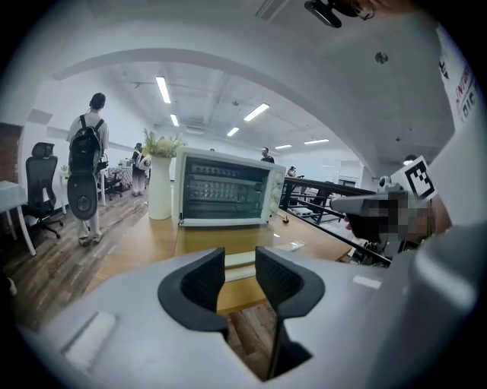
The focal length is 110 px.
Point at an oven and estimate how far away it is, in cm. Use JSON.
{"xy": [224, 200], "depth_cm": 43.5}
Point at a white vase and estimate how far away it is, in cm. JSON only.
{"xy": [160, 193], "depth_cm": 37.1}
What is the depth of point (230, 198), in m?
0.44
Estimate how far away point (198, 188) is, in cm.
38.4
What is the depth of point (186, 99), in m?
3.16
